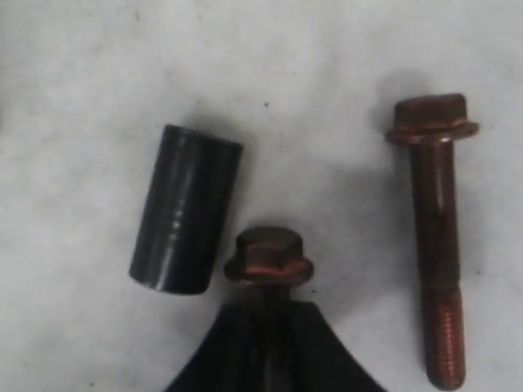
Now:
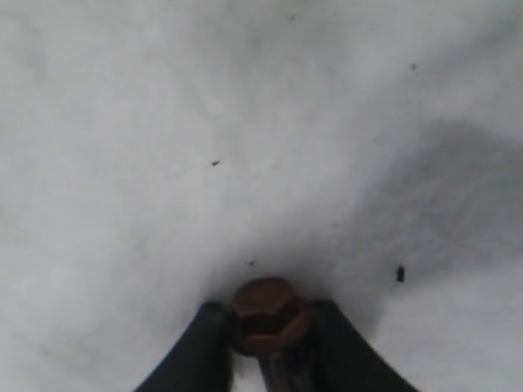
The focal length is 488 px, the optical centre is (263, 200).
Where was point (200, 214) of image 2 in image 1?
out of view
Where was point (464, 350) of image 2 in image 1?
out of view
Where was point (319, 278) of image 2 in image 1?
out of view
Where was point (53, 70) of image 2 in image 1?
out of view
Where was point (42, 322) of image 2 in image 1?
out of view
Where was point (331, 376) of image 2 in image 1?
on the gripper
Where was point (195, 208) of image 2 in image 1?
out of view
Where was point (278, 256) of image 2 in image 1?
out of view
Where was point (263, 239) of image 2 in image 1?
out of view
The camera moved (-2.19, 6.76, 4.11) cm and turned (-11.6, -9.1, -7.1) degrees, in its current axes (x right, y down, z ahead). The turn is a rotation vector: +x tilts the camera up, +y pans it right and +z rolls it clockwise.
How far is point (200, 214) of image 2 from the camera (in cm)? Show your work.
Match in image 1: out of view, so can't triangulate
Estimated depth ≈ 11.0 cm
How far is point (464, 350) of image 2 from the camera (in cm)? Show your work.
Match in image 1: out of view, so can't triangulate
Estimated depth ≈ 12.2 cm
